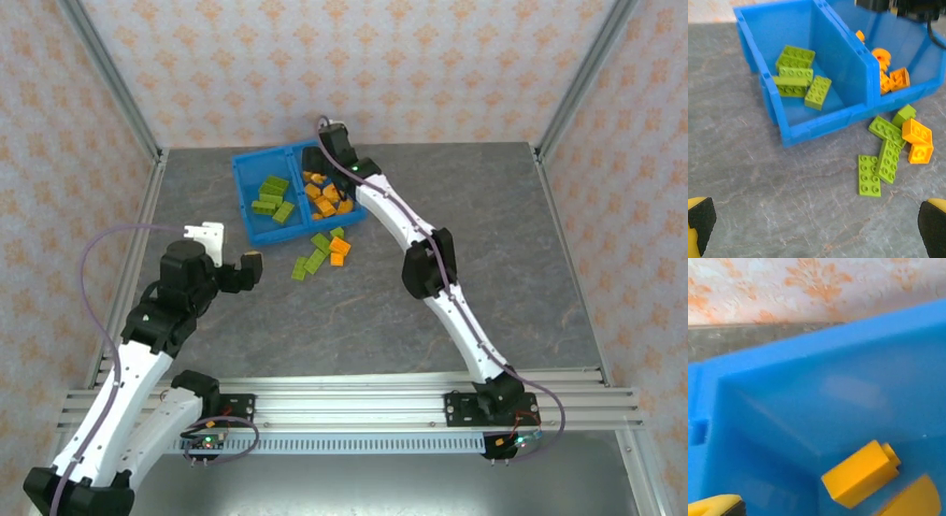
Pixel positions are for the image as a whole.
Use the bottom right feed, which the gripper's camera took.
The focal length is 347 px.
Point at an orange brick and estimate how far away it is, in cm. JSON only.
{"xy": [861, 474], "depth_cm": 19.4}
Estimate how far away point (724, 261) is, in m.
0.281
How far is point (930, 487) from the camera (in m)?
0.173
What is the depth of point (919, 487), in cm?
16.9
